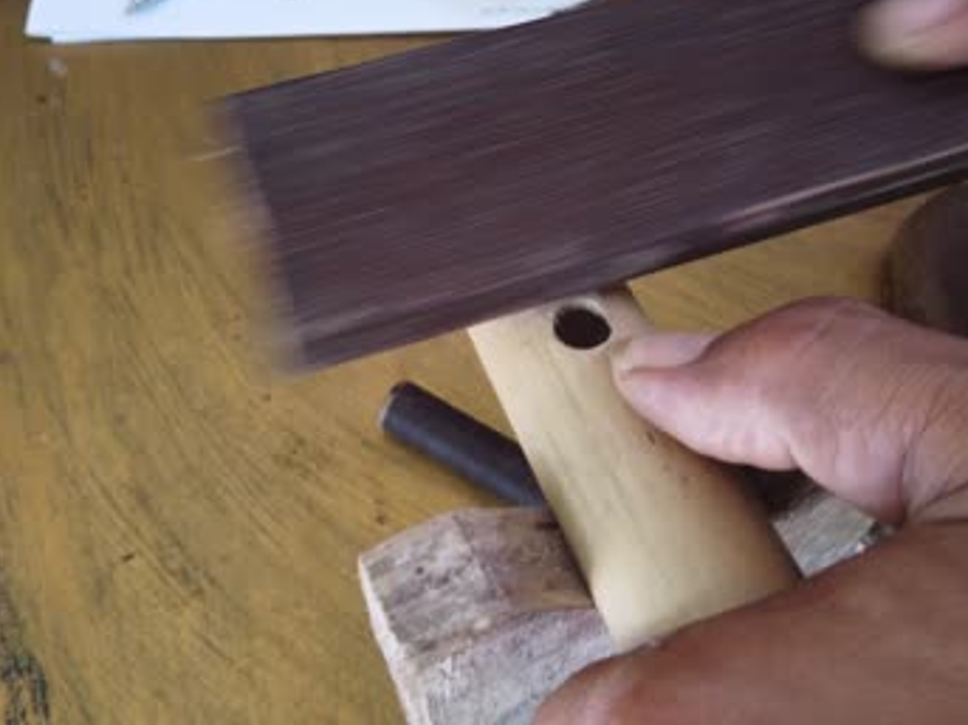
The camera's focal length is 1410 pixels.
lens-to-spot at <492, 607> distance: 22.5 centimetres
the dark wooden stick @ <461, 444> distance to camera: 32.2 centimetres
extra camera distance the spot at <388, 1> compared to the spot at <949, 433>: 19.3 centimetres
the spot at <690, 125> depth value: 24.8 centimetres
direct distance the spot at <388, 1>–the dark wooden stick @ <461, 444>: 14.9 centimetres
